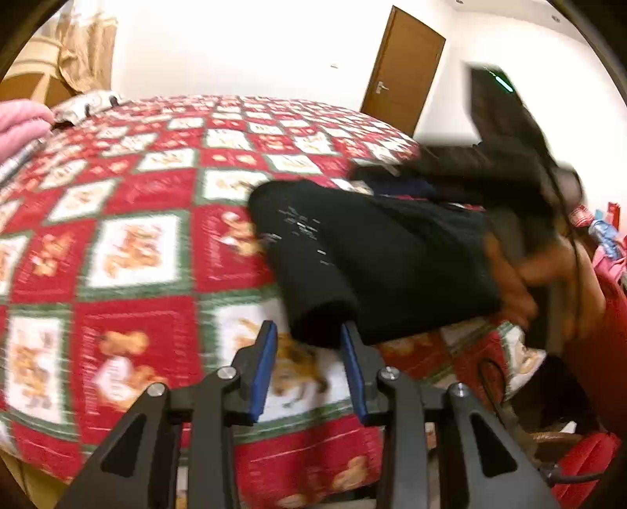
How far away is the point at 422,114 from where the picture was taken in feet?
7.695

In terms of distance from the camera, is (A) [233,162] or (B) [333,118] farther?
(B) [333,118]

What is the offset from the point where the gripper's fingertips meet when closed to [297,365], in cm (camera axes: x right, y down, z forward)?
(-0.5, 2.4, 0.5)

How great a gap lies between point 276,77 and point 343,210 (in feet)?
7.515

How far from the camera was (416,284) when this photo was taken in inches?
6.78

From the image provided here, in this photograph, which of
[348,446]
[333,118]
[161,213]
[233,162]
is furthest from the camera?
[333,118]

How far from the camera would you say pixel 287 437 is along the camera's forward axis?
4.28 inches

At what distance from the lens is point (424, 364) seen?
0.506ft

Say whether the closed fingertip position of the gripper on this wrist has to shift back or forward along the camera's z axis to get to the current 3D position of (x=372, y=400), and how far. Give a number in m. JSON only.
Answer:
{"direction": "back", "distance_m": 0.061}

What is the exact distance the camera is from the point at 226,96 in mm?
1001

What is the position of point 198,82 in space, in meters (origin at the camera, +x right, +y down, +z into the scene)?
(-0.926, -1.600, 1.449)

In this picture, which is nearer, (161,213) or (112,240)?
(112,240)

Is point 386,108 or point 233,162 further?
point 386,108

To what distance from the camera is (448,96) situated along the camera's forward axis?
1.938 m

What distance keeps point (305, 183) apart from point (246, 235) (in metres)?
0.077

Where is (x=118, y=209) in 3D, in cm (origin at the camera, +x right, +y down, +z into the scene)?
(-18.3, -5.7, 17.7)

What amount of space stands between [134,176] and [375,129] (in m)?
0.946

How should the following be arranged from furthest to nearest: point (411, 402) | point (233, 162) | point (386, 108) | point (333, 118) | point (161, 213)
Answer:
point (386, 108) > point (333, 118) > point (233, 162) > point (161, 213) > point (411, 402)

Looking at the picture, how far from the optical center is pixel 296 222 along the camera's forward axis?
0.169 metres

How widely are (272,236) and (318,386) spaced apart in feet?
0.332

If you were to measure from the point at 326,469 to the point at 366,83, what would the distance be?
290.9 cm

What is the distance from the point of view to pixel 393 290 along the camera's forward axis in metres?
0.164

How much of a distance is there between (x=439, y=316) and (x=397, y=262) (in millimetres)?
56

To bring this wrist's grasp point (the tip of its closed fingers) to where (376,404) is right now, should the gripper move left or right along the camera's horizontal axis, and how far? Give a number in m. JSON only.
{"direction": "right", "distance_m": 0.024}

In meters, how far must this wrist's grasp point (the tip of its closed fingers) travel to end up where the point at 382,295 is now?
0.063

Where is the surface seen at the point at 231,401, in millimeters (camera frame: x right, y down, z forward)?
(-25, 45, 68)

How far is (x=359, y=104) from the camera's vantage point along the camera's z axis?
2.154 m
